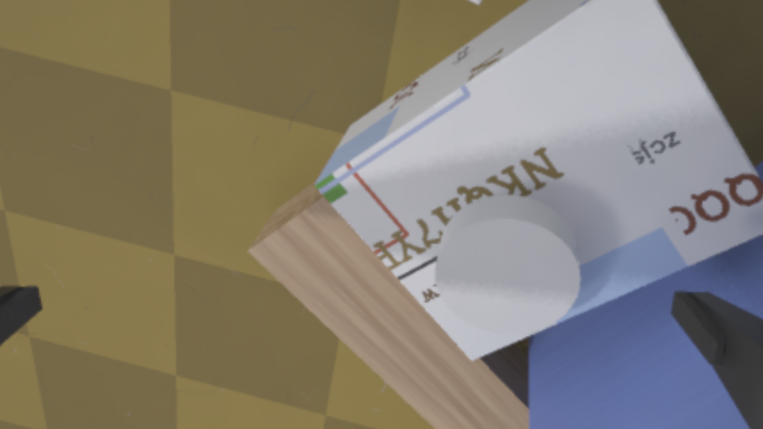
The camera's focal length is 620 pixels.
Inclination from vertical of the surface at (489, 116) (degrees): 90 degrees
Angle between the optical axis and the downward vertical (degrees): 34 degrees
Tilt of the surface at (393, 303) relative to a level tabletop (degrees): 0 degrees
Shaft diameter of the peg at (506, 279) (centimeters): 3 cm
